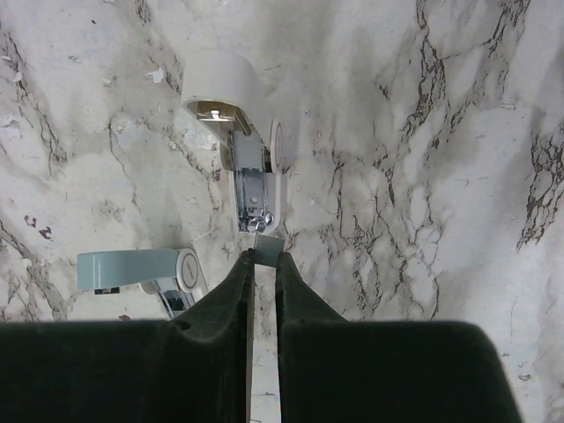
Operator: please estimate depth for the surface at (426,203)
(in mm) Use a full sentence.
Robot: The camera is separated from the surface at (426,203) by 183 millimeters.
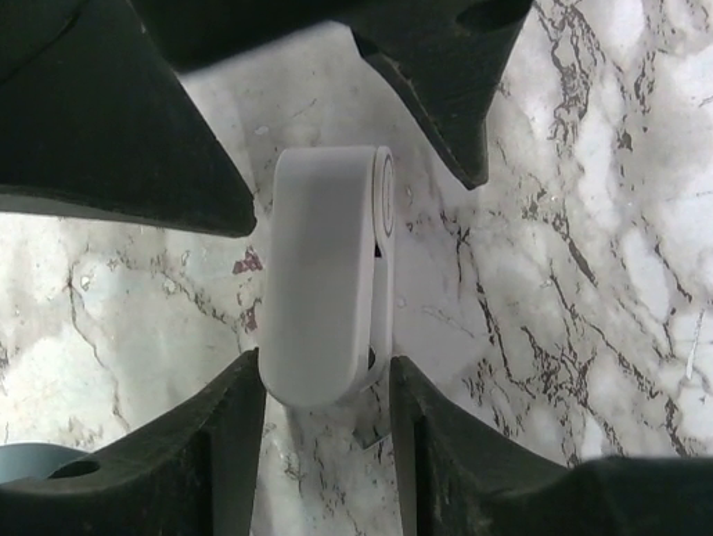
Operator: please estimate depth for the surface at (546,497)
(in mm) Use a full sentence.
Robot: The camera is separated from the surface at (546,497) by 39 millimeters.
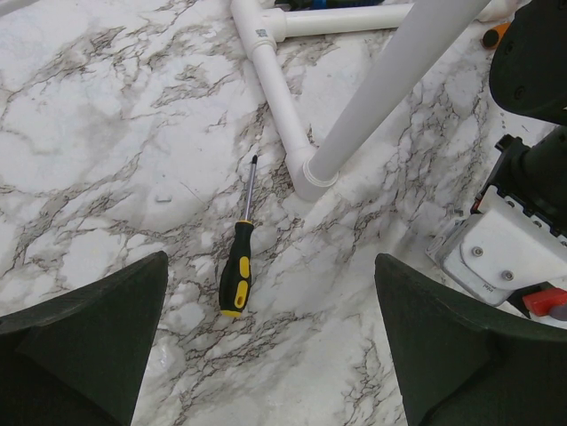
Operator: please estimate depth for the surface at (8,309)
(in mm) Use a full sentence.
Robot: The camera is separated from the surface at (8,309) by 275 millimeters.
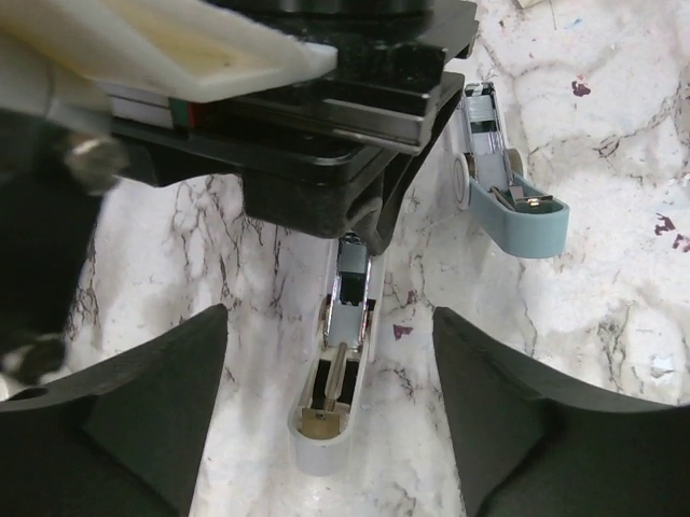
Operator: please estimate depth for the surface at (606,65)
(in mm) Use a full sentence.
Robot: The camera is separated from the surface at (606,65) by 214 millimeters.
